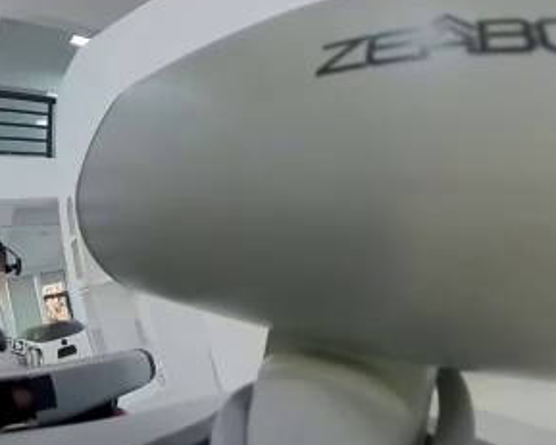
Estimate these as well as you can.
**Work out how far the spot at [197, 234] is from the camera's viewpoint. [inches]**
2.9 inches.

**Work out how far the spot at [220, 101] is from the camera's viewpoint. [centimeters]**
7.0 centimeters.

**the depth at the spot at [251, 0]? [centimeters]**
105.0 centimeters.

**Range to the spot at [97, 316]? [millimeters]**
1580 millimeters.

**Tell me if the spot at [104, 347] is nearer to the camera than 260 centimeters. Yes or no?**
Yes.

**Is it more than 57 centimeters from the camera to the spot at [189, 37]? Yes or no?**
Yes.

